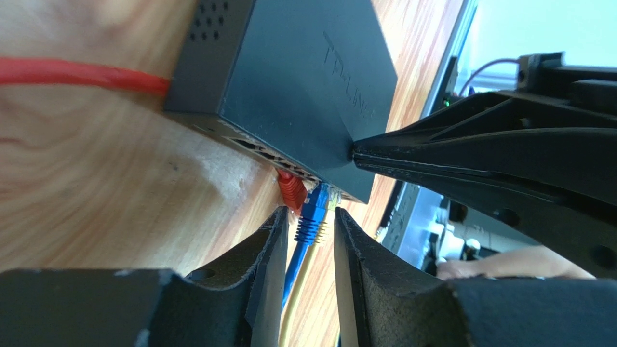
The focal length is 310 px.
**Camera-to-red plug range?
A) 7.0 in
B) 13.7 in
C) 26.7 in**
A

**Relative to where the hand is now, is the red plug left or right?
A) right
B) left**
B

